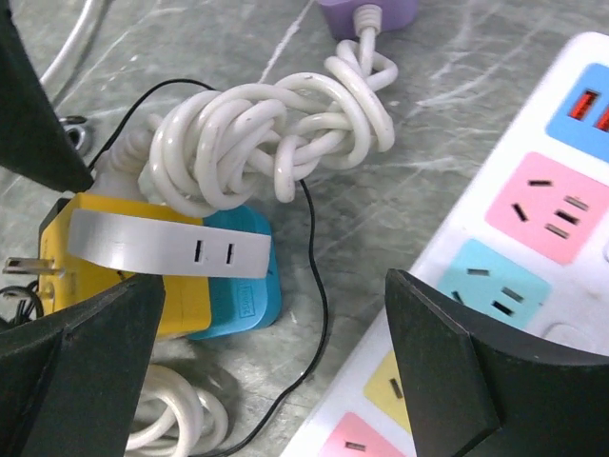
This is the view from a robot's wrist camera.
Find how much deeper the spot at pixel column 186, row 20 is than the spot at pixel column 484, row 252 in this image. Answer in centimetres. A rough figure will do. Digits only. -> 11
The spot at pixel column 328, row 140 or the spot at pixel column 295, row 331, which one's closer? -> spot at pixel column 328, row 140
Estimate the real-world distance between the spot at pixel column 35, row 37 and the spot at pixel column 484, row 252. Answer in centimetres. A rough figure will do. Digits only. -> 36
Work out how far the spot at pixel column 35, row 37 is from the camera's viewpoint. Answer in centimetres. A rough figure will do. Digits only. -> 32
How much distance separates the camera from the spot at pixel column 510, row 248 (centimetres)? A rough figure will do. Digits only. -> 16
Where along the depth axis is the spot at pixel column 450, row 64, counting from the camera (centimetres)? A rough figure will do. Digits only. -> 21
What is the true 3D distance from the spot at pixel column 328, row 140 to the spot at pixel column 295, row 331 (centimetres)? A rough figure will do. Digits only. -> 10
